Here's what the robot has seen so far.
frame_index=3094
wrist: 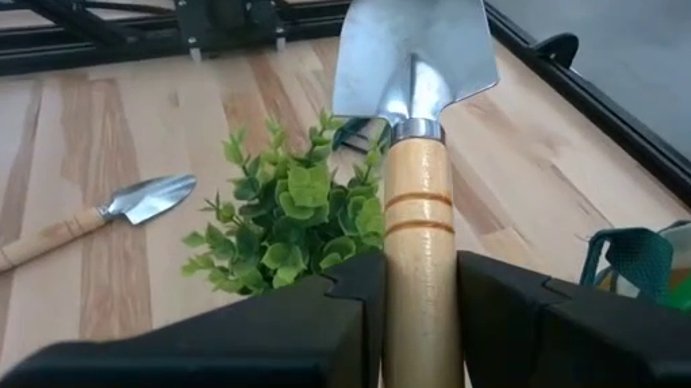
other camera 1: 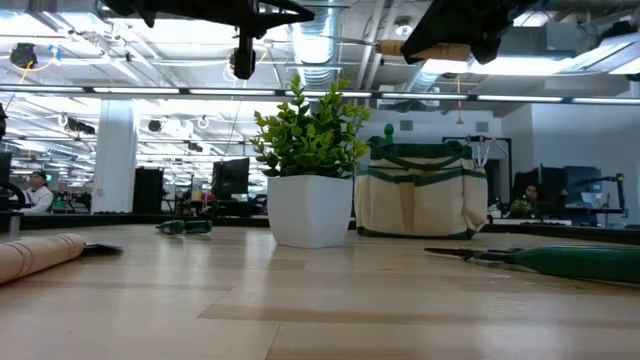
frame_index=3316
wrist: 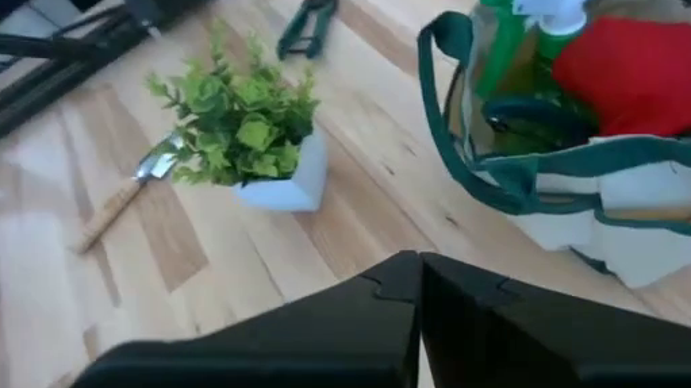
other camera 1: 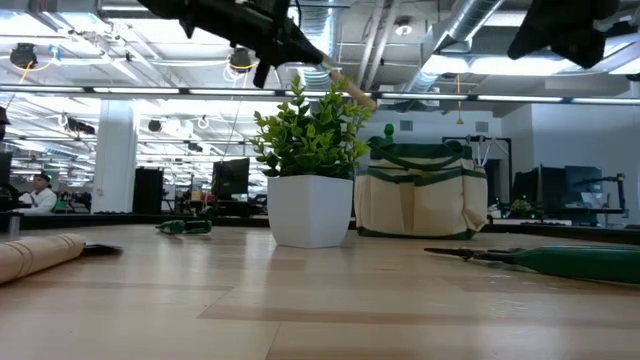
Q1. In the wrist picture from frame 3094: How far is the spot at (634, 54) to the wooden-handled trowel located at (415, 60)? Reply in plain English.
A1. About 2.971 metres apart.

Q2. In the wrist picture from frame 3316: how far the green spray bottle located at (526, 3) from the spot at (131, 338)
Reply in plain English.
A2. Roughly 0.407 metres.

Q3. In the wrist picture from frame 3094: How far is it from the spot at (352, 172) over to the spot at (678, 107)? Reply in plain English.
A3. roughly 2.399 metres

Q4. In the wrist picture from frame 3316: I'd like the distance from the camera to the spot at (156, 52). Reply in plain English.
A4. Close to 0.628 metres.

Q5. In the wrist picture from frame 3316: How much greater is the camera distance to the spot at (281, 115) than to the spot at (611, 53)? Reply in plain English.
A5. 0.086 metres behind.

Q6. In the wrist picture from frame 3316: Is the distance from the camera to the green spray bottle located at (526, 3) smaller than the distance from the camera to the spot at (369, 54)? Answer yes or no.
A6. Yes

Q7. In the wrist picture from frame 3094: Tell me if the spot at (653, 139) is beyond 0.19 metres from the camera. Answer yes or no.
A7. Yes

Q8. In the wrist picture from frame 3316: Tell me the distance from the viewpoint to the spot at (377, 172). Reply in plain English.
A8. I'd say 0.401 metres.

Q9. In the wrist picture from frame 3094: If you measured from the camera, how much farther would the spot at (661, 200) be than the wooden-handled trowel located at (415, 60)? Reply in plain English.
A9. 0.279 metres, approximately.

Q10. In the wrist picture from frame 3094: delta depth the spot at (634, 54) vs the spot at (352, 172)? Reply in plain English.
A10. I'd say 2.031 metres.

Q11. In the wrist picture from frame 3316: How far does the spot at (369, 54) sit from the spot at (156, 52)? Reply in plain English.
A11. I get 0.325 metres.

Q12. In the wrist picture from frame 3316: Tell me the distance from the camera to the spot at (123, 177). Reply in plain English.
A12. 0.516 metres from the camera.

